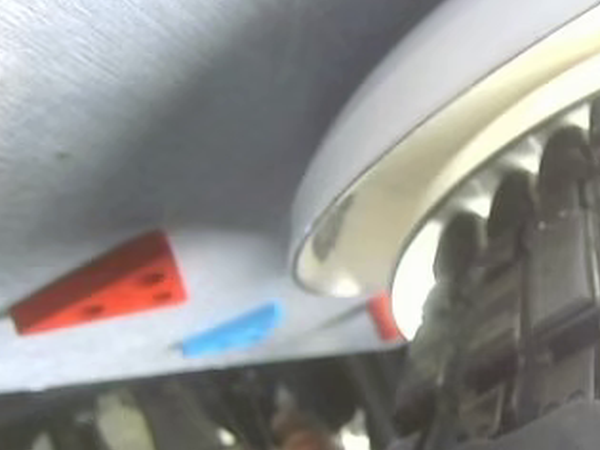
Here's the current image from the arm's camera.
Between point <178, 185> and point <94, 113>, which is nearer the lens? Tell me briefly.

Point <94, 113>, by the look of it.

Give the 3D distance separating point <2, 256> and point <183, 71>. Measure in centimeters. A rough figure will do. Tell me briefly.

Around 7cm, point to point.

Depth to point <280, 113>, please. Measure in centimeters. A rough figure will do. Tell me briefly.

Depth: 15cm.

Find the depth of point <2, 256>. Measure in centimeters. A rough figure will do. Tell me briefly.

Estimated at 17cm.

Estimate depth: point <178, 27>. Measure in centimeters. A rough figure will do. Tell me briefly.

That's 11cm.

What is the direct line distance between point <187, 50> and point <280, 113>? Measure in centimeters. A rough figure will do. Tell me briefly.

Estimated: 3cm.

